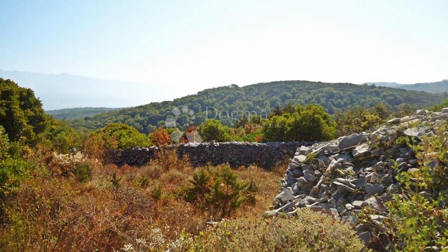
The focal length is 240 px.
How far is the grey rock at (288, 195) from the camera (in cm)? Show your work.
Endpoints: (287, 187), (287, 201)
True span ≈ 26.6 cm
Span in pixels = 201 − 187 = 14 px
Distance from the camera = focal length × true span ÷ span in pixels = 240 × 26.6 ÷ 14 = 456.0 cm
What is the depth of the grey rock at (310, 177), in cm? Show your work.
Endpoints: (304, 174), (317, 179)
True span ≈ 28.1 cm
Span in pixels = √((317 − 304)² + (179 − 174)²) = 14 px
Distance from the camera = focal length × true span ÷ span in pixels = 240 × 28.1 ÷ 14 = 481.7 cm
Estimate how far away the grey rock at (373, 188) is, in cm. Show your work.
Endpoints: (364, 188), (384, 189)
True span ≈ 31.6 cm
Span in pixels = √((384 − 364)² + (189 − 188)²) = 20 px
Distance from the camera = focal length × true span ÷ span in pixels = 240 × 31.6 ÷ 20 = 379.2 cm
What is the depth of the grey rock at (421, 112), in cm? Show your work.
Endpoints: (415, 112), (429, 111)
True span ≈ 34.5 cm
Span in pixels = √((429 − 415)² + (112 − 111)²) = 14 px
Distance from the camera = focal length × true span ÷ span in pixels = 240 × 34.5 ÷ 14 = 591.4 cm
